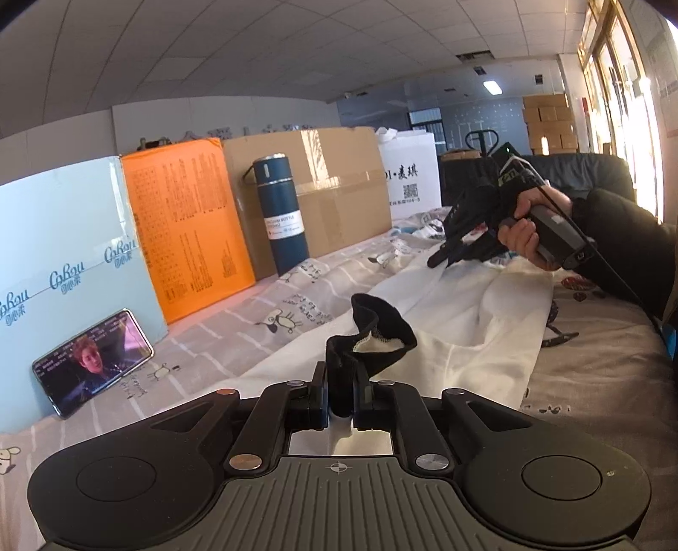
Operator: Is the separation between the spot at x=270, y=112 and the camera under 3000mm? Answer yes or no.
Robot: no
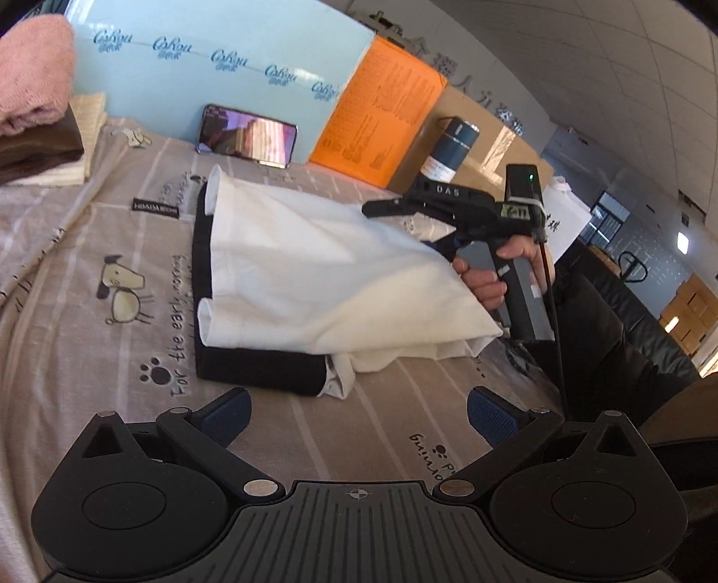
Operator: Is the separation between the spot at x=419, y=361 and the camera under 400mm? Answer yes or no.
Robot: yes
